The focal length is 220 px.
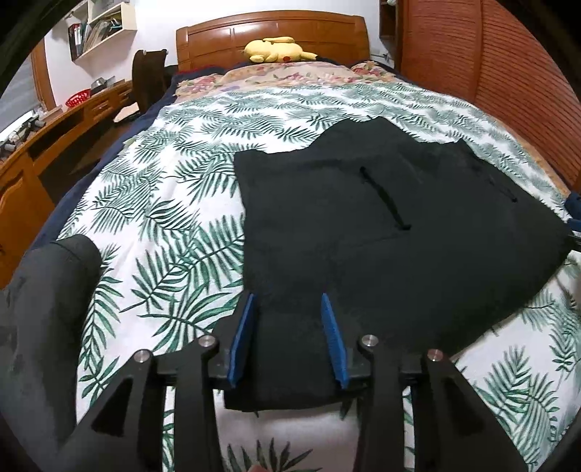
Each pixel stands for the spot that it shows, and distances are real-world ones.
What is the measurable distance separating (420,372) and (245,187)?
224mm

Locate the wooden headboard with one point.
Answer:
(272,33)

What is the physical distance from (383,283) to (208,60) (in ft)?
5.711

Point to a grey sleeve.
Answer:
(40, 308)

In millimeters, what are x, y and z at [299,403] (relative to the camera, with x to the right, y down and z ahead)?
(5, 82, 91)

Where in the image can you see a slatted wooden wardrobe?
[491, 73]

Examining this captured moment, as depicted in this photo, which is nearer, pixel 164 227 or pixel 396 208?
pixel 396 208

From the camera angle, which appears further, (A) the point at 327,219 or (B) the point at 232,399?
(A) the point at 327,219

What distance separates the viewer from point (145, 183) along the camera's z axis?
30.0 cm

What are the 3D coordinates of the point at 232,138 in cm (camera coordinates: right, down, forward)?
(-10.4, -19.3, 37.5)

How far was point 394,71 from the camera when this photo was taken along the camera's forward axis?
3.481ft

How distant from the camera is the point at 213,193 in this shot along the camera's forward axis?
251 mm

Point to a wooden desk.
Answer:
(43,145)

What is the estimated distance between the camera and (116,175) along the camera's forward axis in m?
0.345

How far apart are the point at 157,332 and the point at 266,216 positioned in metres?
0.138

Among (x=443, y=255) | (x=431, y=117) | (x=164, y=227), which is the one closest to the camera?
(x=443, y=255)

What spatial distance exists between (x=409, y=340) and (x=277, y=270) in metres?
0.100

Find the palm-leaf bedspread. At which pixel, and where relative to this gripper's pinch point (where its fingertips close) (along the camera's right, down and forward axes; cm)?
(171, 203), offset (-14.9, -8.3, 12.2)

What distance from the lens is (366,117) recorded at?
445 mm

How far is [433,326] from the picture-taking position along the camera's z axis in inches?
4.54

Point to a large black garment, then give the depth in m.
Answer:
[363,225], 0.173 m

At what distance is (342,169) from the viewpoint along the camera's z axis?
22.7 cm

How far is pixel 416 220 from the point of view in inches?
6.69
